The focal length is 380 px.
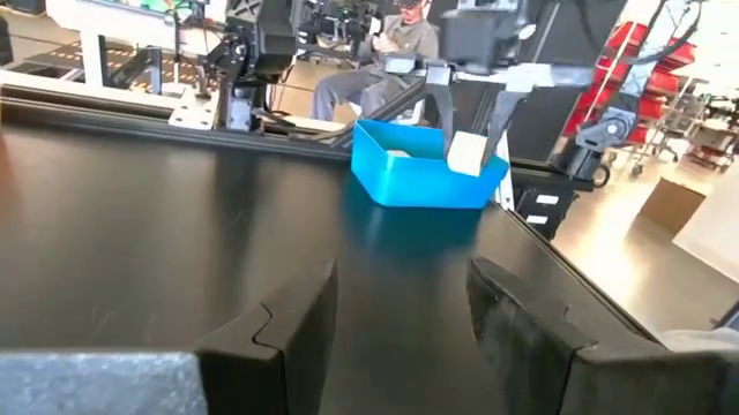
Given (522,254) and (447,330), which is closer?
(447,330)

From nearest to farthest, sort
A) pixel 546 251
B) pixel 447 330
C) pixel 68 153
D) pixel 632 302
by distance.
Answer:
1. pixel 447 330
2. pixel 68 153
3. pixel 546 251
4. pixel 632 302

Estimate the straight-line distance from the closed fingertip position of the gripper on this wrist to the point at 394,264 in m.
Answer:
0.238

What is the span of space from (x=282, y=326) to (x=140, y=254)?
0.872 feet

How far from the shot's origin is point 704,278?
2.355m

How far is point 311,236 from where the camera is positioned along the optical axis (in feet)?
1.152

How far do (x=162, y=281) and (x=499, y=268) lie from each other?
9.63 inches

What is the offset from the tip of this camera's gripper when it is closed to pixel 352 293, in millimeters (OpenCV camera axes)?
(-26, 46, 187)

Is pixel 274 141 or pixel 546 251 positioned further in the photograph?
pixel 274 141

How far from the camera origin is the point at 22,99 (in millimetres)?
421

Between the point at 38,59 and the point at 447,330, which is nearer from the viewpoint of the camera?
the point at 447,330

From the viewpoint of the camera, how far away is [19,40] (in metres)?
2.853

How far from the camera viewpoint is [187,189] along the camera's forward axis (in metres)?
0.372

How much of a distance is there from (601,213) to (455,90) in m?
3.104

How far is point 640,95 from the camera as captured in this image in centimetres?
59.1

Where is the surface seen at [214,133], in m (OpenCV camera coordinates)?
(-0.202, -0.100, 0.476)

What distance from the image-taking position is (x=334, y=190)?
44.8cm

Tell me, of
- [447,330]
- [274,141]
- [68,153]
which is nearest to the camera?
[447,330]

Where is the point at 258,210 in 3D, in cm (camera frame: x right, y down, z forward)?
(-11.3, -0.1, 37.0)

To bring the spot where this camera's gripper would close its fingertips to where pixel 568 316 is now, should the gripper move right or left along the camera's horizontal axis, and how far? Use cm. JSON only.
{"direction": "right", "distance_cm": 2.7}

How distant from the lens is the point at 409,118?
611 mm

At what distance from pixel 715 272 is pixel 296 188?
3156mm

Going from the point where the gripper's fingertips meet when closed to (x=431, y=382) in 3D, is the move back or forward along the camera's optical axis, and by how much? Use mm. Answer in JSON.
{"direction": "forward", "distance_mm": 131}

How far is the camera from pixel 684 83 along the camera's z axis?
10.943ft

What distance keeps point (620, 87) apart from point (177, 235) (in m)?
0.674

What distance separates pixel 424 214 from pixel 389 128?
140 mm

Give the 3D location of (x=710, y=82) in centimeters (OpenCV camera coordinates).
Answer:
(288.8, -110.0, 316.1)
